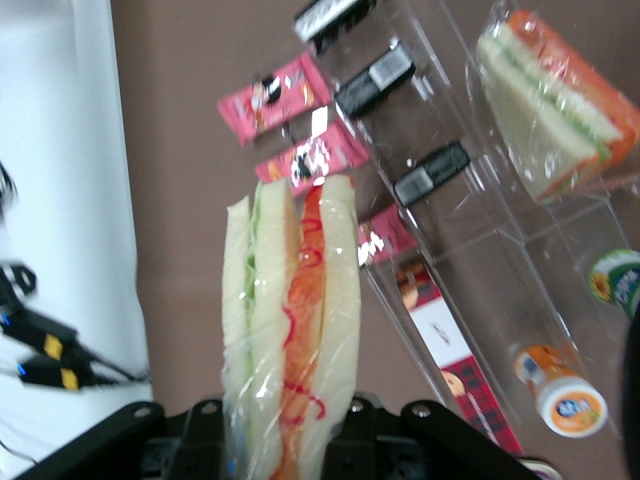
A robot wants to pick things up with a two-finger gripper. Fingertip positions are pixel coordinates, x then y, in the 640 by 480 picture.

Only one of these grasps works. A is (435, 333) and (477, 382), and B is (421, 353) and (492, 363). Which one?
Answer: B

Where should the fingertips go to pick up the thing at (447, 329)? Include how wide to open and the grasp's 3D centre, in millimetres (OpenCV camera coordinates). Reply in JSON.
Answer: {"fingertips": [[432, 368], [480, 347]], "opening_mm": 61, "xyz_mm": [155, 138, 452]}

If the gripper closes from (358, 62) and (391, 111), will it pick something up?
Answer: Yes

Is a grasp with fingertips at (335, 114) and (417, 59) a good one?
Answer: Yes

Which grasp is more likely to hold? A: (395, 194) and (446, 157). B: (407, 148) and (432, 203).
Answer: B

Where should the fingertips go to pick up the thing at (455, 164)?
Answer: [[411, 150], [441, 194]]

